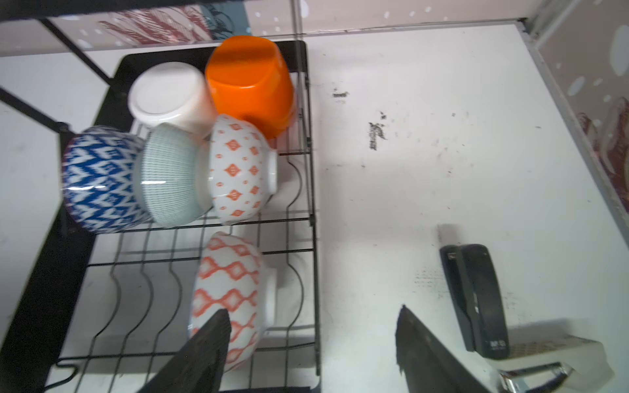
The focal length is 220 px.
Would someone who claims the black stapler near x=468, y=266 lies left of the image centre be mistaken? yes
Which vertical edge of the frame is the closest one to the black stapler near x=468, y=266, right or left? right
